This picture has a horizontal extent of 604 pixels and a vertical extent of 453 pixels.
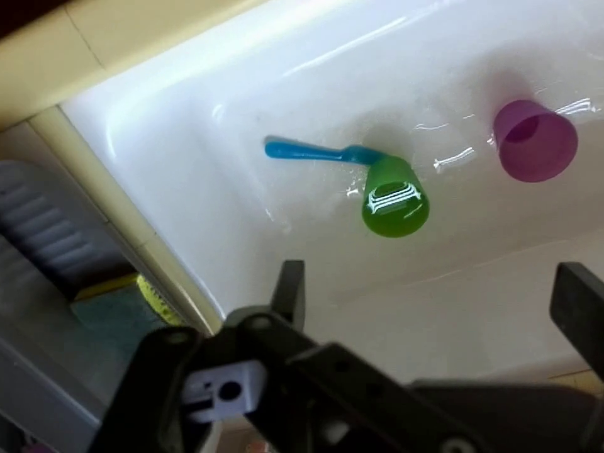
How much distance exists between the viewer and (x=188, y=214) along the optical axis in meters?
0.51

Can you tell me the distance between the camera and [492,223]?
593 millimetres

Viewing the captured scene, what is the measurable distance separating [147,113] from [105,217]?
110 millimetres

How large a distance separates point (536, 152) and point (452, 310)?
23.4 cm

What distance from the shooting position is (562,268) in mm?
147

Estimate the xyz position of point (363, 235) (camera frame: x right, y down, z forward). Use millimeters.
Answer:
(85, 13, 629)

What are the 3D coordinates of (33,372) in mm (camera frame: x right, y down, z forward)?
(-209, 114, 379)

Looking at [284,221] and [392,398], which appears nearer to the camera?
[392,398]

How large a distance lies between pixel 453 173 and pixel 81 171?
1.346 ft

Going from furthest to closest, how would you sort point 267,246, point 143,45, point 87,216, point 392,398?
1. point 267,246
2. point 87,216
3. point 143,45
4. point 392,398

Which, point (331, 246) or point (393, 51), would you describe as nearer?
point (393, 51)

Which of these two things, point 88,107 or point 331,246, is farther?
point 331,246

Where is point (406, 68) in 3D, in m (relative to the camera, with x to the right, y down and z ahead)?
(0.116, -0.176, 0.507)

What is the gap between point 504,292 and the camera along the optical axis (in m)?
0.59

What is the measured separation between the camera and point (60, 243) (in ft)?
1.36

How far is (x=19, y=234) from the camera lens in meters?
0.41

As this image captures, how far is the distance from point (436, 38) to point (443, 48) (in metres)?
0.01

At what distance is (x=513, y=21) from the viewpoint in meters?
0.47

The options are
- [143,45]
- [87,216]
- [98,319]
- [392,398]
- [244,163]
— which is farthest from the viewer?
[244,163]

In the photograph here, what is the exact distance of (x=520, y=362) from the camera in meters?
0.53

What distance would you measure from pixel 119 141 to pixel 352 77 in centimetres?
25.5

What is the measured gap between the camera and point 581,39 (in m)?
0.47

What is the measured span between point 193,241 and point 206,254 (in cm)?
2.3
